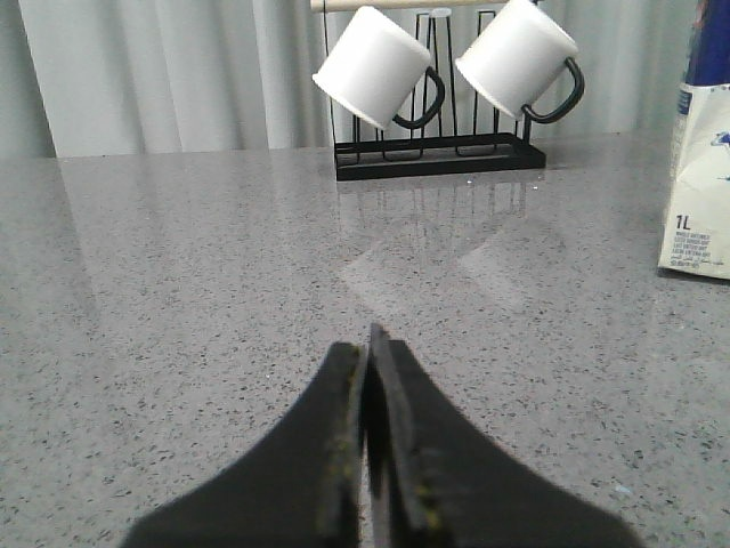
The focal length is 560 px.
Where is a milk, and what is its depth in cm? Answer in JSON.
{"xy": [698, 171], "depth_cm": 31.6}
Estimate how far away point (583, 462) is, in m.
0.210
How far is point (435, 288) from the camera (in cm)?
35.1
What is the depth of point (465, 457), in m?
0.073
